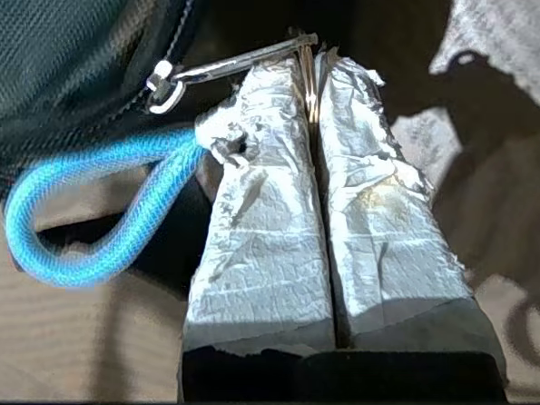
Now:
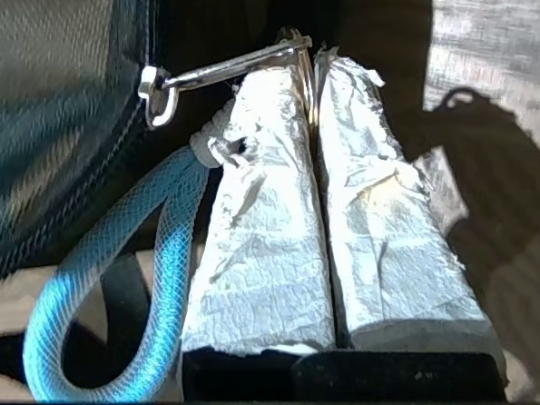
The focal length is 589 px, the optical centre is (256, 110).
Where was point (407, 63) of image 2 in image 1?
out of view
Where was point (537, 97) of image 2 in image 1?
out of view
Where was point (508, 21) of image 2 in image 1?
out of view
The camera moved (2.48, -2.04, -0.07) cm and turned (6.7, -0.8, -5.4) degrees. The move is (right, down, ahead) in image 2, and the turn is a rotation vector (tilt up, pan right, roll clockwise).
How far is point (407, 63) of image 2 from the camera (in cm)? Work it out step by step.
In image 1: out of view, so can't triangulate
Estimated depth ≈ 24.3 cm
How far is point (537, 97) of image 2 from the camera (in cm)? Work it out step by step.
In image 1: out of view, so can't triangulate
Estimated depth ≈ 22.2 cm
